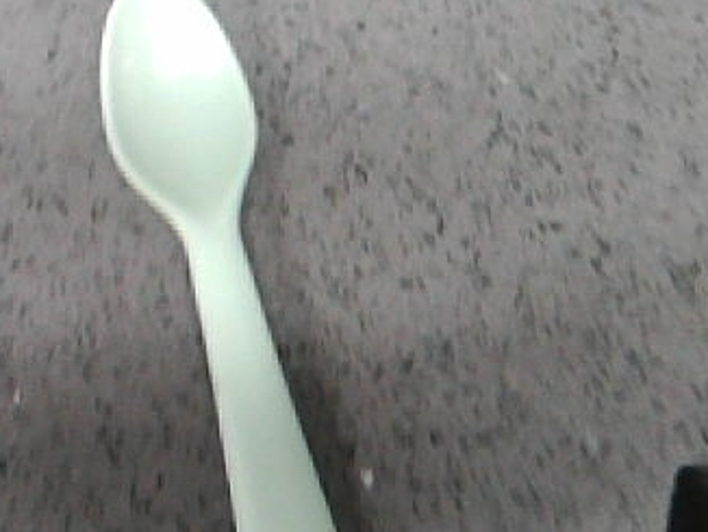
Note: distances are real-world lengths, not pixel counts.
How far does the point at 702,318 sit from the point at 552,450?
1.87 inches

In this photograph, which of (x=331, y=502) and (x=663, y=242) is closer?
(x=331, y=502)

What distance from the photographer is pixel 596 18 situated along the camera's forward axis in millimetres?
263

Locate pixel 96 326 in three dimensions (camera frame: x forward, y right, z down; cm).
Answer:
(23.2, -5.6, 1.3)

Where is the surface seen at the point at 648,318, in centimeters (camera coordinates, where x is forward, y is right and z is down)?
(25.0, 6.7, 1.2)

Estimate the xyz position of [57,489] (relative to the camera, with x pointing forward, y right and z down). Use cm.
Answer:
(22.4, -6.3, 4.7)

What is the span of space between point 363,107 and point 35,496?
0.11 metres

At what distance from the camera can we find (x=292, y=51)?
9.89 inches

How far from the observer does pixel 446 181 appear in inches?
9.84

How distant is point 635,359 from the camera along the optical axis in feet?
0.81

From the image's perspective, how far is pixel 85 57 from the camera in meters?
0.24

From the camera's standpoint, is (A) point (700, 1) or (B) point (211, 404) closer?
(B) point (211, 404)

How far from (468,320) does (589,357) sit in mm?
29

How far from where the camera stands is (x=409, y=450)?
0.24 m

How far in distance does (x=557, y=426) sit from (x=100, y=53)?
133 mm

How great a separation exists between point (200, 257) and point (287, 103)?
4.5cm

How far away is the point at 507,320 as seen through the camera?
24.5cm

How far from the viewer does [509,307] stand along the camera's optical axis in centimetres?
24.6

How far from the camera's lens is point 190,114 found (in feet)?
0.76

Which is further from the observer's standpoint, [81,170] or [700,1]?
[700,1]
